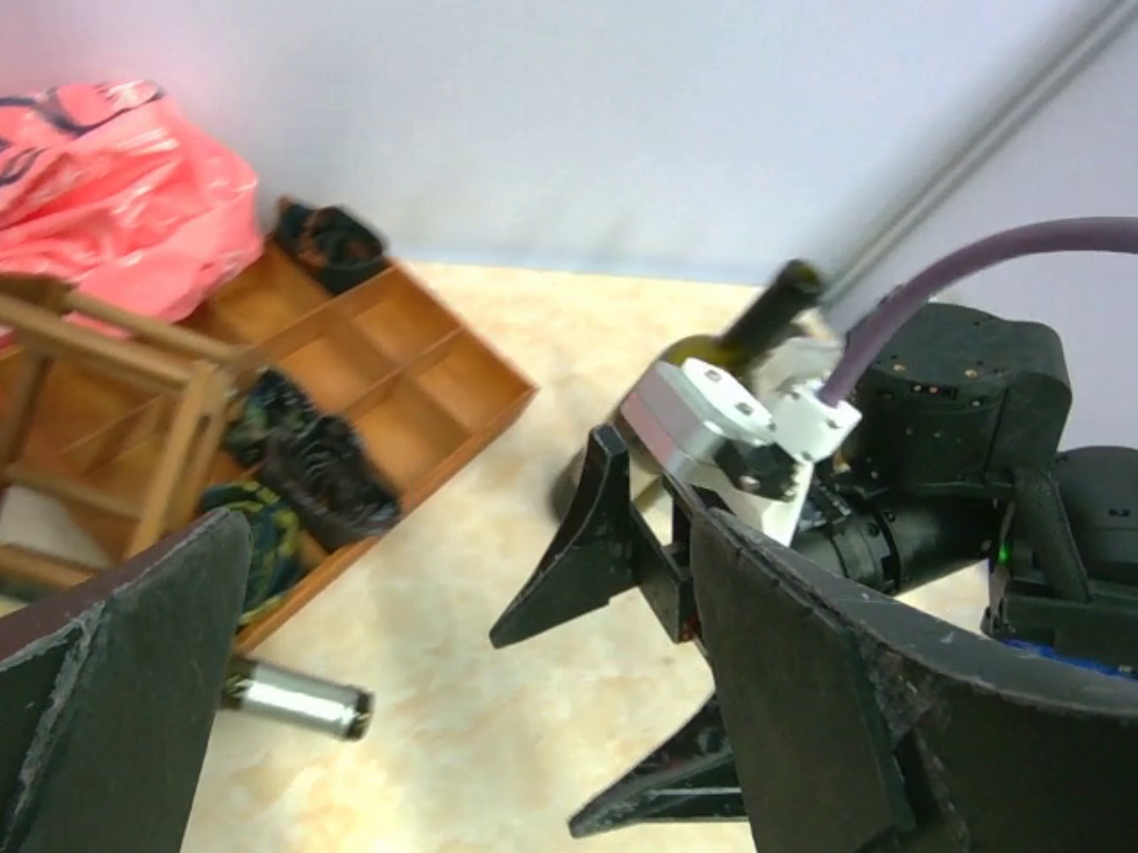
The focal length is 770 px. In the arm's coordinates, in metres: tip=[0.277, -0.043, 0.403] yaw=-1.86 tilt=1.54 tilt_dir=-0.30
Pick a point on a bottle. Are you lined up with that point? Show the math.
Bottle: at (765, 327)
Going straight down, the gripper lands: below the picture
Offset right in the picture ≈ 0.244 m
Offset up in the picture ≈ 0.269 m
Picture right, in the arm's axes = (cos(yaw), sin(yaw)) = (cos(-1.86), sin(-1.86)) = (-0.285, -0.958)
Picture up, in the arm's axes = (-sin(yaw), cos(yaw)) = (0.958, -0.285)
Move = offset right × picture right + offset up × picture up = 0.244 × (-0.285, -0.958) + 0.269 × (0.958, -0.285) = (0.188, -0.310) m
Goal = tip + move = (0.277, -0.043) + (0.188, -0.310) = (0.465, -0.353) m
Distance to move = √(0.188² + (-0.310)²) = 0.363 m
Lined up (within 0.02 m)? 0.363 ≥ 0.02, so no
